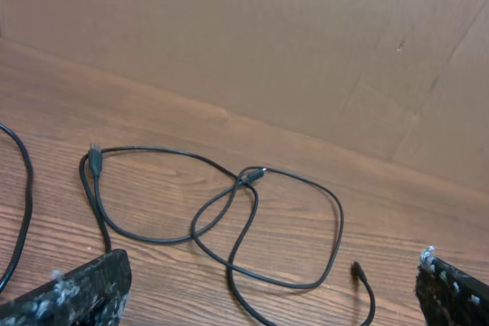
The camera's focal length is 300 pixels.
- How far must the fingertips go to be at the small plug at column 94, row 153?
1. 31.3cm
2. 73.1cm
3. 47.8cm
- 1.
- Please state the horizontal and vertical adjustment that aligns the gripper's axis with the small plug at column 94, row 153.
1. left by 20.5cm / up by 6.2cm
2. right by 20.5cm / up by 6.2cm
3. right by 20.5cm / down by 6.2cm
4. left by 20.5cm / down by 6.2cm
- 4.
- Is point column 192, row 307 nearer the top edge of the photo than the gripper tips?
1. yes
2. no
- 2.
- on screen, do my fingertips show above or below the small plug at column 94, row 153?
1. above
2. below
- 2.
